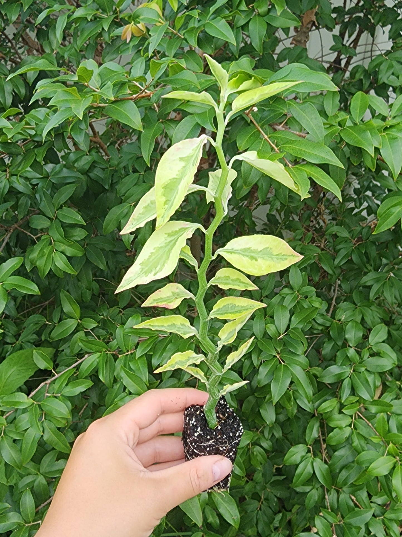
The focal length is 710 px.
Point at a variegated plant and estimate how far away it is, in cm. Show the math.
Pixel: (180, 232)
Edge pixels: (210, 425), (221, 65)
Size in pixels = sqrt((221 - 210)**2 + (425 - 65)**2) = 360 px
Real size ~ 23.7 cm
Depth = focal length * real size / size in pixels = 710 * 23.7 / 360 = 46.7 cm
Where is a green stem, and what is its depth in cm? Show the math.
Pixel: (204, 282)
Edge pixels: (209, 424), (222, 104)
Size in pixels = sqrt((222 - 209)**2 + (424 - 104)**2) = 320 px
Real size ~ 22.7 cm
Depth = focal length * real size / size in pixels = 710 * 22.7 / 320 = 50.4 cm
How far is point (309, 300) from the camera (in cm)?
72.5
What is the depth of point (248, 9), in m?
0.678
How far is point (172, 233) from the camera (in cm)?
46.1
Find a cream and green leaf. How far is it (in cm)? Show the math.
Pixel: (259, 254)
Edge pixels: (216, 252), (301, 257)
Size in pixels = sqrt((301 - 216)**2 + (257 - 252)**2) = 85 px
Real size ~ 5.7 cm
Depth = focal length * real size / size in pixels = 710 * 5.7 / 85 = 47.6 cm
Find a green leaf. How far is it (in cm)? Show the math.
Pixel: (176, 175)
Edge pixels: (157, 228), (192, 138)
Size in pixels = sqrt((192 - 157)**2 + (228 - 138)**2) = 97 px
Real size ~ 5.8 cm
Depth = focal length * real size / size in pixels = 710 * 5.8 / 97 = 42.5 cm
